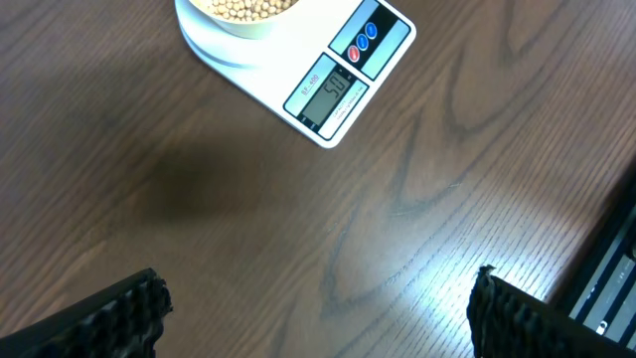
[request] Measure how far the scale at 312,71 is from the gripper's fingertips.
[reply] 25.1 cm
